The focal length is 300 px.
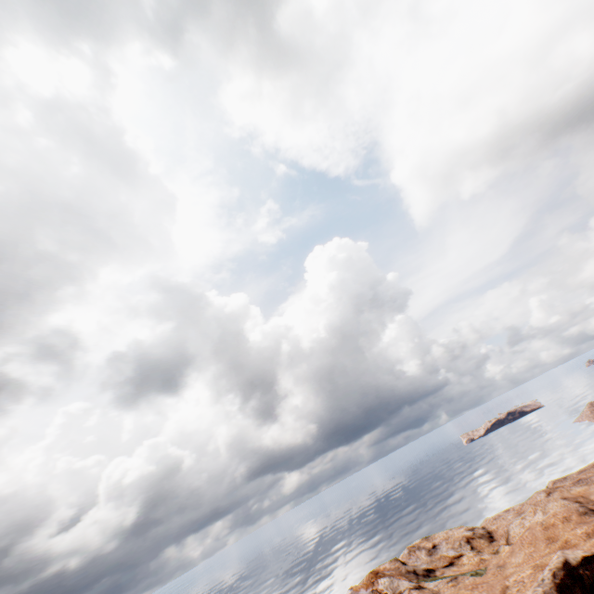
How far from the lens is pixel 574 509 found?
29297mm

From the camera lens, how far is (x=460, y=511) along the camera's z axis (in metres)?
79.7

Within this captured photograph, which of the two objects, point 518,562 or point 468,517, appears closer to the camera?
point 518,562

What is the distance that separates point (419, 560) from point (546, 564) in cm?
1743

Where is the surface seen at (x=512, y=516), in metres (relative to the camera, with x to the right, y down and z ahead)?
(26.56, 27.02, 36.56)

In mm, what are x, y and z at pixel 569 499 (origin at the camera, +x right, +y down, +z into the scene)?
(30124, 22426, 32844)

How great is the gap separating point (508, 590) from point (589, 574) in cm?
673

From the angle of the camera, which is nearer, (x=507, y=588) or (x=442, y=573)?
(x=507, y=588)

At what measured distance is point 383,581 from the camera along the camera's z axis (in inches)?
853

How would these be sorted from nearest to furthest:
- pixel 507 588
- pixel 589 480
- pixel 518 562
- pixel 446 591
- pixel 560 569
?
1. pixel 560 569
2. pixel 507 588
3. pixel 446 591
4. pixel 518 562
5. pixel 589 480

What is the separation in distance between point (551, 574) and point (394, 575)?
17.0m

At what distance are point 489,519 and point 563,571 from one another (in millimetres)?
37052

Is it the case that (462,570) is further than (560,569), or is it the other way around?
(462,570)

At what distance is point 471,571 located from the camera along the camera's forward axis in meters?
26.8

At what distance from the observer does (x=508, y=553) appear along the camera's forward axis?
28.5 m

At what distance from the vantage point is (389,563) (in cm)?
2808

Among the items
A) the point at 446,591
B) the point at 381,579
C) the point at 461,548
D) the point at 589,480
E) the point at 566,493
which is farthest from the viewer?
the point at 589,480

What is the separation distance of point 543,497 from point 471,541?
10645 millimetres

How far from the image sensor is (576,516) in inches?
1086

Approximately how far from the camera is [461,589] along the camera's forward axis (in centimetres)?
1975

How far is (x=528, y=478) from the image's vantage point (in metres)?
78.4

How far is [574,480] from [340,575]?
224 feet

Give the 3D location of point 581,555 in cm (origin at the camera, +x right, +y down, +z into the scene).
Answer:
(1378, 1252, 1439)
